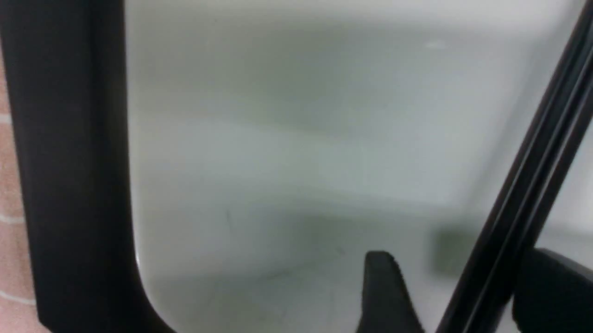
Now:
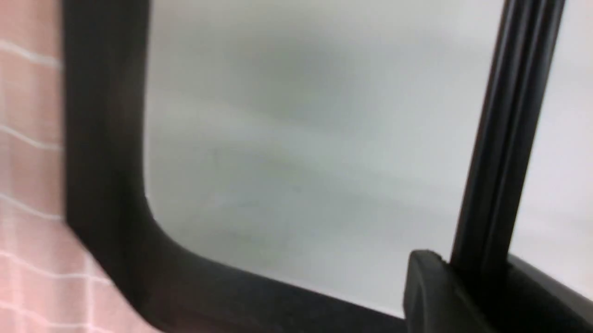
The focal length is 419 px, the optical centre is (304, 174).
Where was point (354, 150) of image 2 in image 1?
[412, 199]
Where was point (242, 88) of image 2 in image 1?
[256, 133]
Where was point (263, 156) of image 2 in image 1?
[291, 216]
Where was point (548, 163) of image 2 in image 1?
out of view
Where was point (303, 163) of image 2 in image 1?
[344, 220]
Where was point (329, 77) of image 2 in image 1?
[373, 108]
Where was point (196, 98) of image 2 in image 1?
[195, 152]
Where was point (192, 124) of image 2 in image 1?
[194, 184]
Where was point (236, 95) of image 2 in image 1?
[248, 143]
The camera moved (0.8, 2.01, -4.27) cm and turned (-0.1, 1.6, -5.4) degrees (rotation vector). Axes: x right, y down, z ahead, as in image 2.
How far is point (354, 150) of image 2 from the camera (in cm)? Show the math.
In image 1: (412, 199)
Lens distortion: small
Without the rotation = (412, 199) rotated by (0.1, -1.6, 5.4) degrees = (397, 208)
Disparity in y = 208 - 150 = 58 px
Pixels from centre = 208 - 174 = 34 px
Depth = (focal length × move down - pixels from centre × move ahead) / disparity = (419 × 2.01 - 34 × (-4.27)) / 58 = (842.19 - (-145.18)) / 58 = 987.37 / 58 = 17.0 cm
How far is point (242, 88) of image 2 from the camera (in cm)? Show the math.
In image 1: (256, 133)
Lens distortion: small
Without the rotation = (256, 133) rotated by (0.1, -1.6, 5.4) degrees = (248, 127)
Disparity in y = 127 - 88 = 39 px
Pixels from centre = 127 - 174 = -47 px
Depth = (focal length × move down - pixels from centre × move ahead) / disparity = (419 × 2.01 - (-47) × (-4.27)) / 39 = (842.19 - 200.69) / 39 = 641.5 / 39 = 16.4 cm
